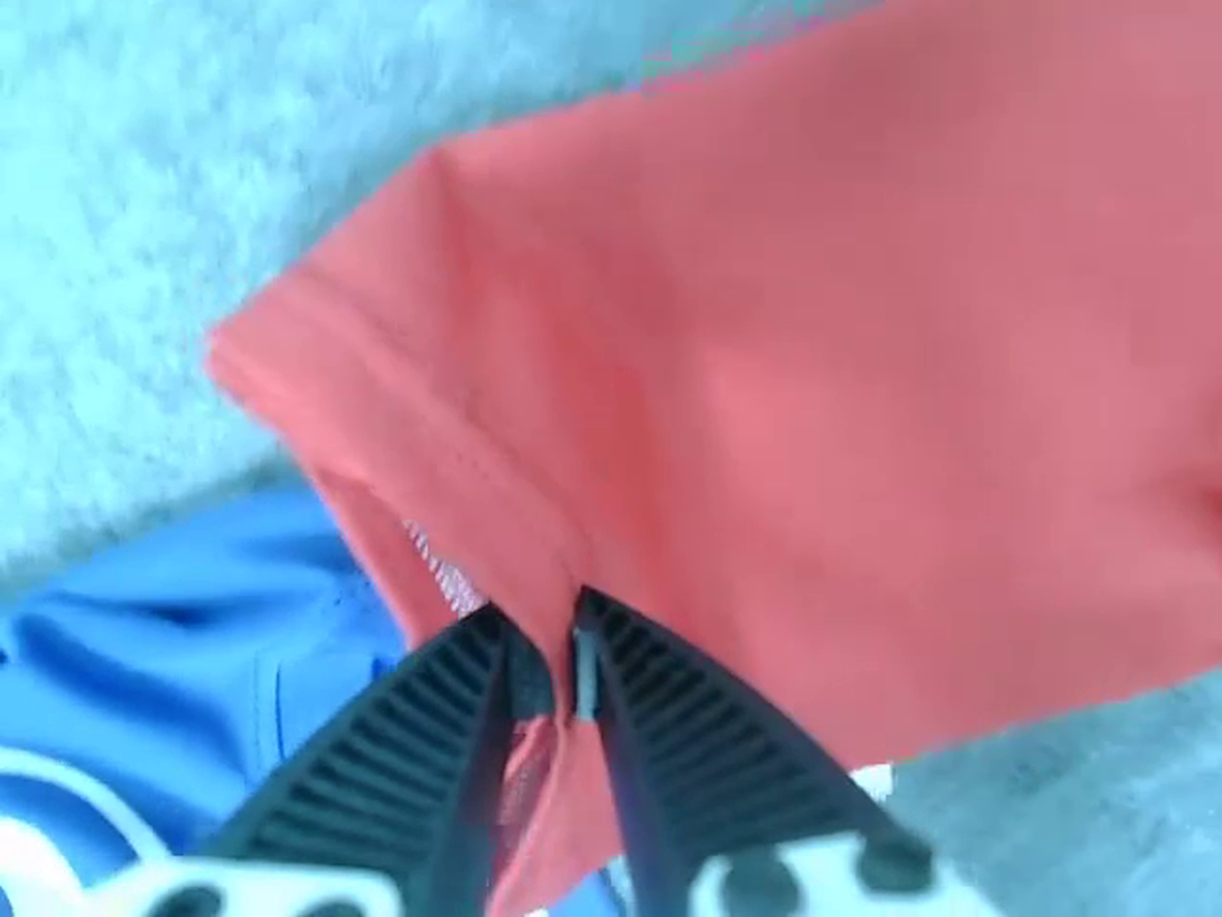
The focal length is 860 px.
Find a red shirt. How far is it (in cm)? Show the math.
Position in the image: (860, 383)
Edges: (677, 81), (915, 753)
Span in the image = √((915 − 677)² + (753 − 81)²) = 713 px
Actual span ≈ 13.7 cm
Depth = focal length × actual span / span in the image = 860 × 13.7 / 713 = 16.5 cm
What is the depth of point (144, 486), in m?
0.19
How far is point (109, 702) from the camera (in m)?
0.18
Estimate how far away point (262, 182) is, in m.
0.17
